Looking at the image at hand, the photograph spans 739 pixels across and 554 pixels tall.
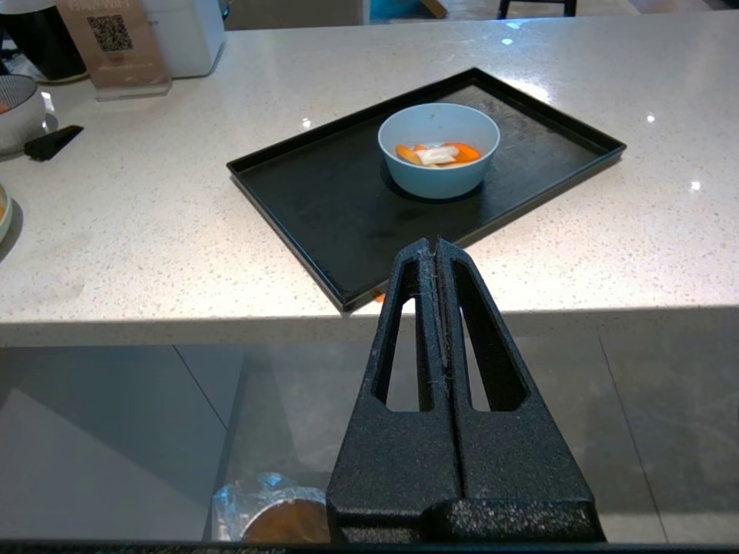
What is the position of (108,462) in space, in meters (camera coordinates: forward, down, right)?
(0.688, 0.251, -0.351)

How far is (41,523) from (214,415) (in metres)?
0.493

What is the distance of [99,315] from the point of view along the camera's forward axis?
442 millimetres

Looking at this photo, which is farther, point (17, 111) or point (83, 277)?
point (17, 111)

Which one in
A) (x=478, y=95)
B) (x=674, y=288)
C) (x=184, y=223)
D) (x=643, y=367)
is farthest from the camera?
(x=643, y=367)

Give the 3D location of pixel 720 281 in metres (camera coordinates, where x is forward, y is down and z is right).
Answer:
(0.428, 0.004, 0.308)

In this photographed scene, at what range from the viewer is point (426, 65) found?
0.725 metres

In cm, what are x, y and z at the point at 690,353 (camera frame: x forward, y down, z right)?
(129.9, 20.3, 85.3)

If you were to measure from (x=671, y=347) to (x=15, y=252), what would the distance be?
1.427 m

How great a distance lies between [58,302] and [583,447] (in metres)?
1.107

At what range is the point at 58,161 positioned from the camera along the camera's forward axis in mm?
606

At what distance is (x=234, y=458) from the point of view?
1.180 m

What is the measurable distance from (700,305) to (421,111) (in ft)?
1.083

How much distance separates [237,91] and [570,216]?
47.0 centimetres

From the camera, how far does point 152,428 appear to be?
799mm

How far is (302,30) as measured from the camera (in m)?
0.824

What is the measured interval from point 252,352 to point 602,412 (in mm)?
908

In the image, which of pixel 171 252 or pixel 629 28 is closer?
pixel 171 252

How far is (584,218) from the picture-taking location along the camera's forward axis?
1.615 feet

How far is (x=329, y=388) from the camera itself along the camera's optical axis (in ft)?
4.222

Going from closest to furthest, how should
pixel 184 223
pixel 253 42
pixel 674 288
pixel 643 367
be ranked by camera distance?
pixel 674 288 → pixel 184 223 → pixel 253 42 → pixel 643 367

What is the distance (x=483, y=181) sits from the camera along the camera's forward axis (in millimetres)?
531

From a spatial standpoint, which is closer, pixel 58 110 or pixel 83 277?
pixel 83 277
